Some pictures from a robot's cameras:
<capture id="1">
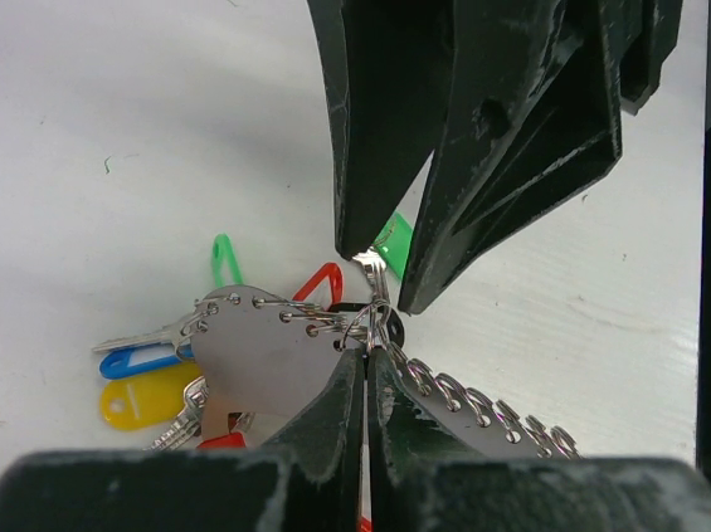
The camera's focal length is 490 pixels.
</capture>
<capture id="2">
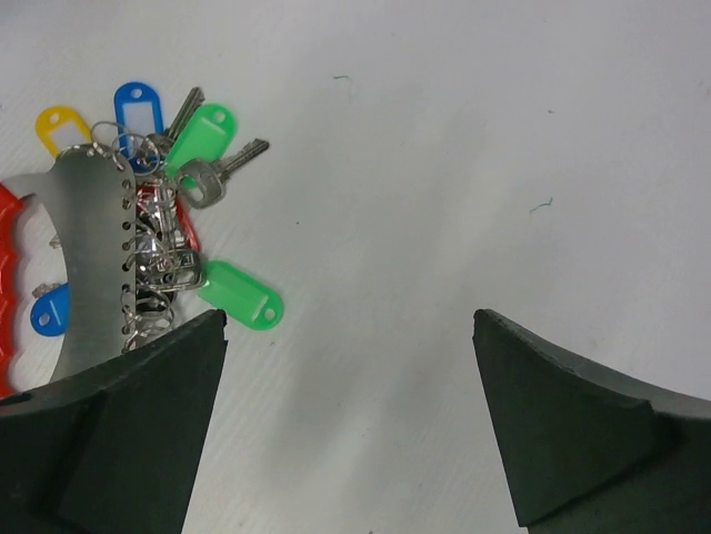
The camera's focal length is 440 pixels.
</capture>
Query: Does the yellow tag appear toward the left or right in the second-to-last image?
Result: Left
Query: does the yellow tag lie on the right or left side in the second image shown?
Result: Left
